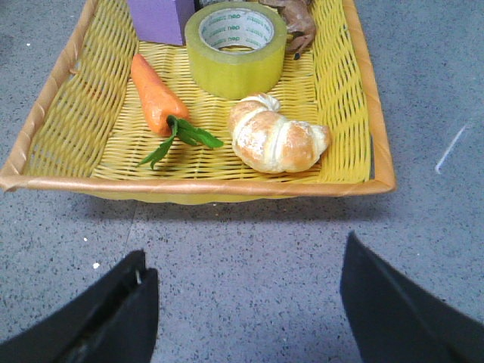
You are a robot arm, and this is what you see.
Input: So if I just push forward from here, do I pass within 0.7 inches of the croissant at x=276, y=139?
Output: Nope
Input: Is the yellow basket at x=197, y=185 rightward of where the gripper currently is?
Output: Nope
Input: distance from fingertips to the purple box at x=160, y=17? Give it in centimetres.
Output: Around 39.2 centimetres to the purple box at x=160, y=17.
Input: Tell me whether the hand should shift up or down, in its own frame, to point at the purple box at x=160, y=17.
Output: In the gripper's frame, pointing straight at the purple box at x=160, y=17 requires the gripper to move up.
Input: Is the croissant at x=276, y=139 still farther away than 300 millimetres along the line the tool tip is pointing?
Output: Nope
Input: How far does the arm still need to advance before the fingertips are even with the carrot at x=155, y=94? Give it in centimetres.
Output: 26.4 centimetres forward.
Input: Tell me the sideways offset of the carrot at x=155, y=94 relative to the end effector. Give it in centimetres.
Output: About 8.6 centimetres left.
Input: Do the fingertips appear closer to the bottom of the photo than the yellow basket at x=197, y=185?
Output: Yep.
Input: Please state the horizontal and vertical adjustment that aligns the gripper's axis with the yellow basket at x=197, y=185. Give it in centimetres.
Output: It's 3.4 centimetres left and 3.1 centimetres down in the gripper's frame.
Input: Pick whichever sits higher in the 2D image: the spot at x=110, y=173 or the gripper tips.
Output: In the 2D image, the spot at x=110, y=173 appears higher than the gripper tips.
